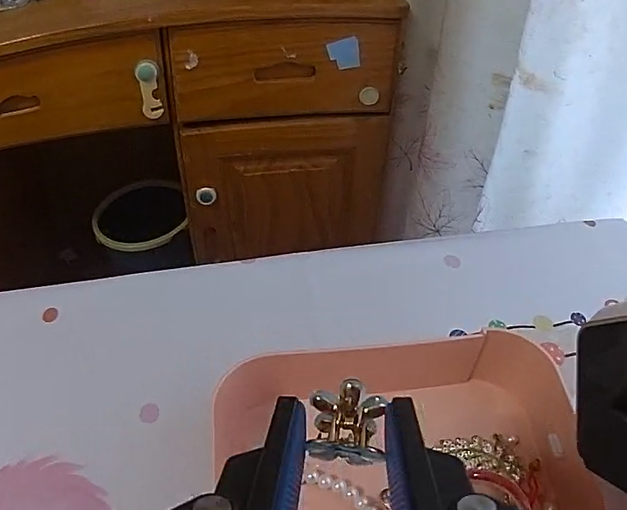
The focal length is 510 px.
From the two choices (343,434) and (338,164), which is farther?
(338,164)

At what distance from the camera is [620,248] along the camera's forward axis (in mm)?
389

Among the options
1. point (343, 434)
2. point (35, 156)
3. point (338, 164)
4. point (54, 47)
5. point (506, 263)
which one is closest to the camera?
point (343, 434)

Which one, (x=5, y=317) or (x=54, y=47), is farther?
(x=54, y=47)

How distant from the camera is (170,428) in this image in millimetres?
267

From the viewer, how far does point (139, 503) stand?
23.3 cm

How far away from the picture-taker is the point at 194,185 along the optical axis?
814 mm

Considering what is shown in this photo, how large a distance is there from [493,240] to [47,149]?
1036 millimetres

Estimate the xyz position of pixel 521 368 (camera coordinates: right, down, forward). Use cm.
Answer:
(11.7, 6.4, 26.2)

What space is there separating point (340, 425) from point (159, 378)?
0.19m

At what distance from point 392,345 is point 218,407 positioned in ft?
0.31

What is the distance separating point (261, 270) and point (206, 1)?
1.640ft

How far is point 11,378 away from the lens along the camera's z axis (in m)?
0.28

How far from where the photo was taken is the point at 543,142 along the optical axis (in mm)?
438

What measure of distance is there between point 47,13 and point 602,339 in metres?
0.86

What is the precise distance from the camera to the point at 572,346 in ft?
1.02

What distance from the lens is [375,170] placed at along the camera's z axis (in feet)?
2.80

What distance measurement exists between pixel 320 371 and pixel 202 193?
619mm

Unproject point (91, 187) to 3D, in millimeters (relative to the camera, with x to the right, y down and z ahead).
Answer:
(-551, -169, 1158)

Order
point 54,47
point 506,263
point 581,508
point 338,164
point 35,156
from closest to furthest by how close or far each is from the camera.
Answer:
point 581,508
point 506,263
point 54,47
point 338,164
point 35,156

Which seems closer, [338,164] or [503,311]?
[503,311]

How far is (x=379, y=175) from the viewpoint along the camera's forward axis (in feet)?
2.84

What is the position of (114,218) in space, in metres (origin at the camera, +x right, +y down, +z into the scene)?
(-0.461, -0.086, 1.101)
